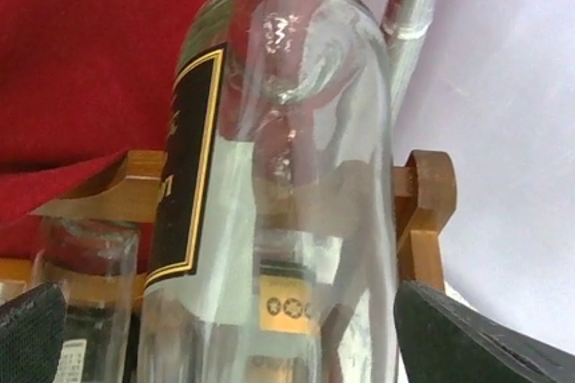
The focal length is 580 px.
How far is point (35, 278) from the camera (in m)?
0.298
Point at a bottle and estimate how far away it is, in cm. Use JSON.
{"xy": [266, 342], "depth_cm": 16.1}
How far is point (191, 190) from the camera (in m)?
0.174
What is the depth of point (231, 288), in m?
0.164
